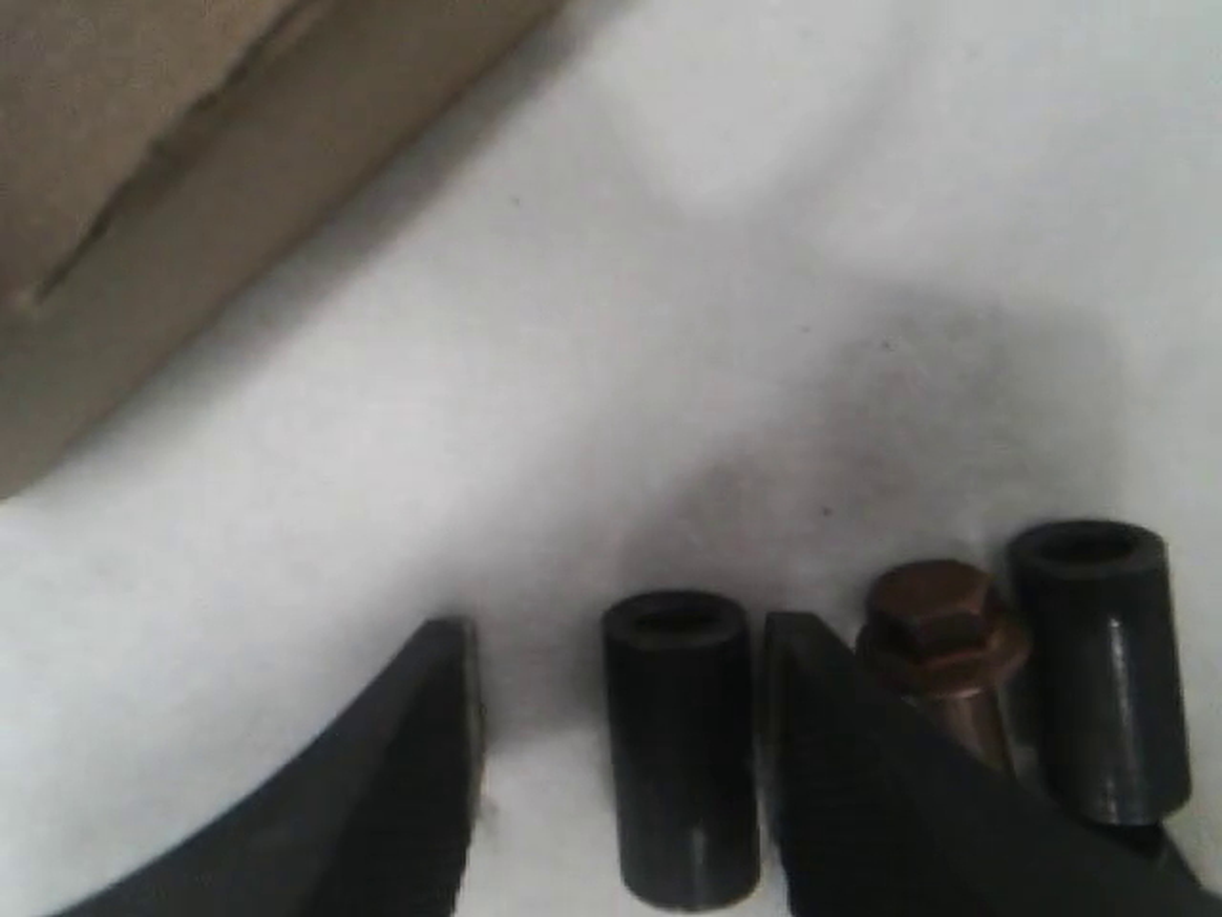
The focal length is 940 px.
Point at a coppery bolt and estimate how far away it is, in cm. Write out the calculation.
Position in the image: (930, 602)
Opposite edges: (867, 613), (989, 605)
Size in pixels = √((989 - 867)² + (613 - 605)²) = 122 px
Actual size ≈ 1.4 cm
Depth = focal length · actual size / size in pixels = 940 · 1.4 / 122 = 10.8 cm
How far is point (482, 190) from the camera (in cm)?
11.9
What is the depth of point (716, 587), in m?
0.130
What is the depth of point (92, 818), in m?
0.126
